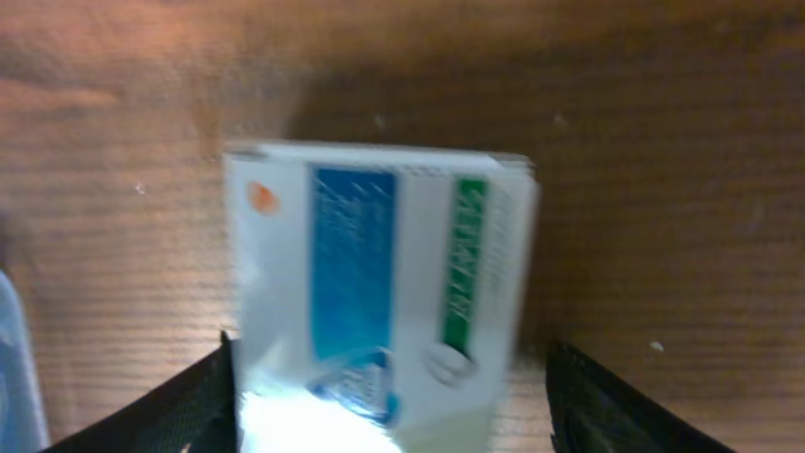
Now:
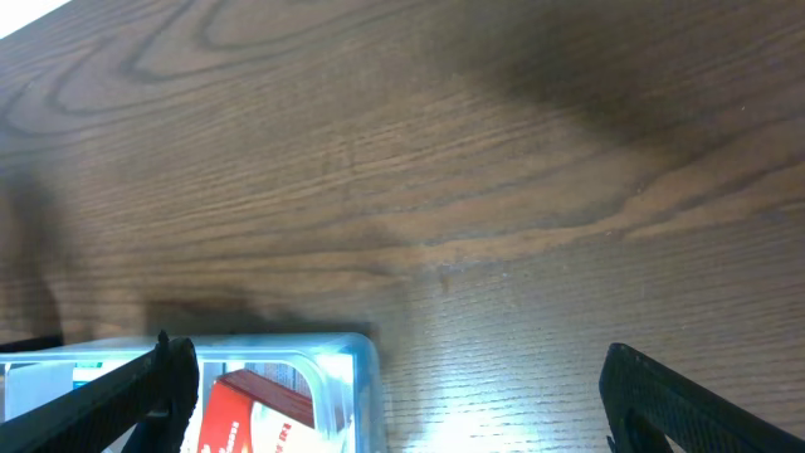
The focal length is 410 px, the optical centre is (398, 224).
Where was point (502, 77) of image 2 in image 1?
out of view
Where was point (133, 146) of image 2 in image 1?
out of view
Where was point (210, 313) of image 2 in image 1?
out of view
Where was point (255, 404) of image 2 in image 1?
out of view
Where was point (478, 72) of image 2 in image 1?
out of view
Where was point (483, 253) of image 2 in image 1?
[325, 45]
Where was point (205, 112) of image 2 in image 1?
out of view
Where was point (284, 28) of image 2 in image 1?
out of view
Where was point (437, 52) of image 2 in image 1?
out of view
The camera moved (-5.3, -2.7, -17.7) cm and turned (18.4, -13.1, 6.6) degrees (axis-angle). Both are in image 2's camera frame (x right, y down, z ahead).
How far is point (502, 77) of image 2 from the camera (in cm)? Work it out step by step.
Match in image 1: out of view, so can't triangulate
Estimated depth ≈ 27.4 cm
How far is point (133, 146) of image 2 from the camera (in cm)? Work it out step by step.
Match in image 1: out of view, so can't triangulate
Estimated depth ≈ 38.3 cm
